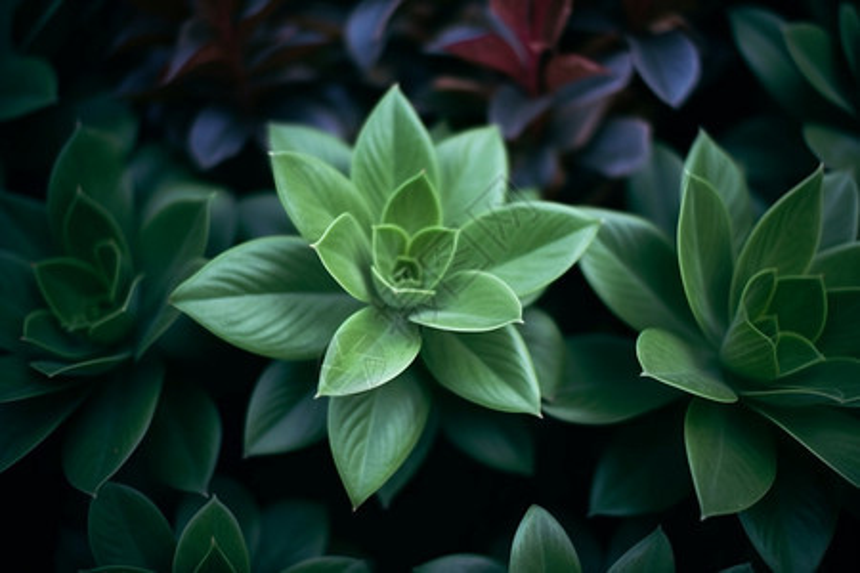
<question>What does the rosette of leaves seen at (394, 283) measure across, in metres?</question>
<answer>Roughly 0.148 m.</answer>
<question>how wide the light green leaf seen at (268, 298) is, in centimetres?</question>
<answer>Something like 5.1 cm.</answer>
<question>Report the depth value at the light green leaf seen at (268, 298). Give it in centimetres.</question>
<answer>The light green leaf seen at (268, 298) sits about 53.1 cm away.</answer>
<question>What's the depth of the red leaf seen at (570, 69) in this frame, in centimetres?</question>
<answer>Around 62.6 cm.</answer>
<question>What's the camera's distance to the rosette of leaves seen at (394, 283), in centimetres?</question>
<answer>It's 55.2 cm away.</answer>
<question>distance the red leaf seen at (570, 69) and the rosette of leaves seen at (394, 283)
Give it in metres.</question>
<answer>That's roughly 0.158 m.</answer>
